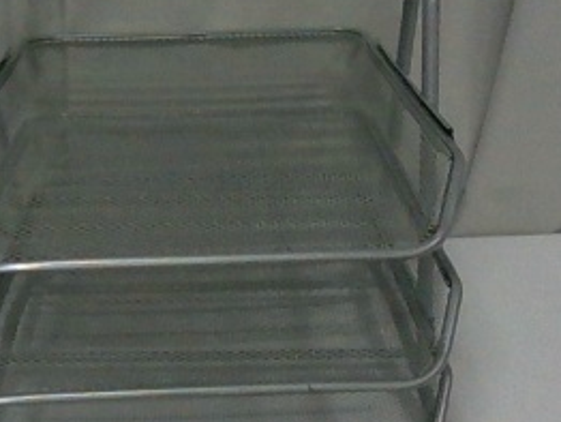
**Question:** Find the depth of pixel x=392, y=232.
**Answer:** Roughly 47cm.

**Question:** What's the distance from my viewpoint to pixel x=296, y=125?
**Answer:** Roughly 72cm from the viewpoint.

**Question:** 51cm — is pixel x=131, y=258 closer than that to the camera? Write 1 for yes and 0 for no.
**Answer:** 1

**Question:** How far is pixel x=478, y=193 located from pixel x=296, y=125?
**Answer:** About 17cm, straight-line.

